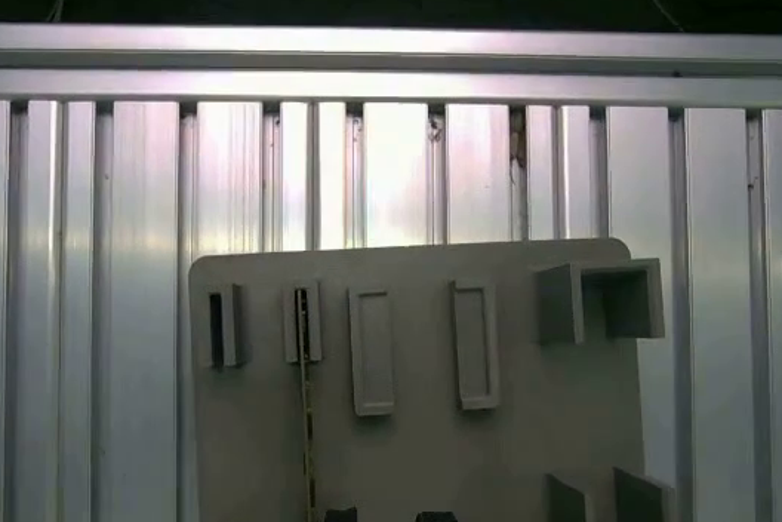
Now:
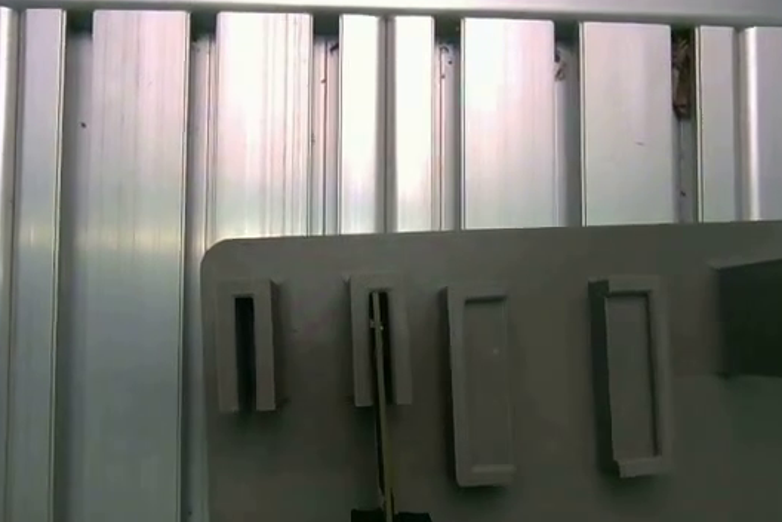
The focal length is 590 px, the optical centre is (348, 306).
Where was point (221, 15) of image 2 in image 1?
[200, 103]
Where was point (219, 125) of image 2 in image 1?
[200, 177]
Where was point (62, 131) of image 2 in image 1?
[93, 182]
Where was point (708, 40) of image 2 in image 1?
[534, 115]
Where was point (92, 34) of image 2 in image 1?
[113, 118]
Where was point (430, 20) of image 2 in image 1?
[342, 104]
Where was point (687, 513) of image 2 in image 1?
[514, 435]
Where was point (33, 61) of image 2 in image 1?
[73, 136]
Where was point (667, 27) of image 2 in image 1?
[505, 106]
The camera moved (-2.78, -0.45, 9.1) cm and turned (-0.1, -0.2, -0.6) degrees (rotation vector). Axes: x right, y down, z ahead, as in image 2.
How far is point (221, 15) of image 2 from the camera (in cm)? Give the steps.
Match in image 1: (200, 103)
Lens distortion: small
Without the rotation = (200, 103) rotated by (0.1, 0.2, 0.6) degrees = (204, 100)
Shift in y = 100 - 15 = 85 px
Pixels from centre = 100 - 306 = -206 px
Depth = (focal length * move down - pixels from centre * move ahead) / shift = (590 * (-0.45) - (-206) * 9.1) / 85 = (-265.5 - (-1874.6)) / 85 = 1609.1 / 85 = 18.9 cm
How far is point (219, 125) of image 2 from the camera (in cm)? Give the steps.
Match in image 1: (200, 177)
Lens distortion: small
Without the rotation = (200, 177) rotated by (0.1, 0.2, 0.6) degrees = (203, 175)
Shift in y = 175 - 125 = 50 px
Pixels from centre = 175 - 306 = -131 px
Depth = (focal length * move down - pixels from centre * move ahead) / shift = (590 * (-0.45) - (-131) * 9.1) / 50 = (-265.5 - (-1192.1)) / 50 = 926.6 / 50 = 18.5 cm
